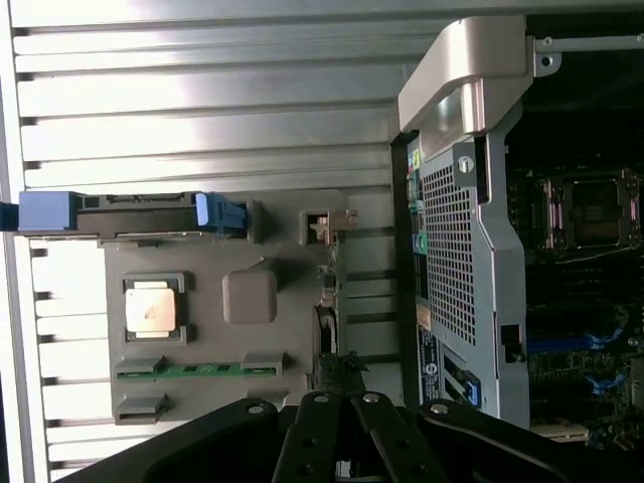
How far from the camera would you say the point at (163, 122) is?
about 36.1cm

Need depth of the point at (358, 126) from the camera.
about 36.5cm

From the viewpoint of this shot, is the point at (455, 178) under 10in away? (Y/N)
Y

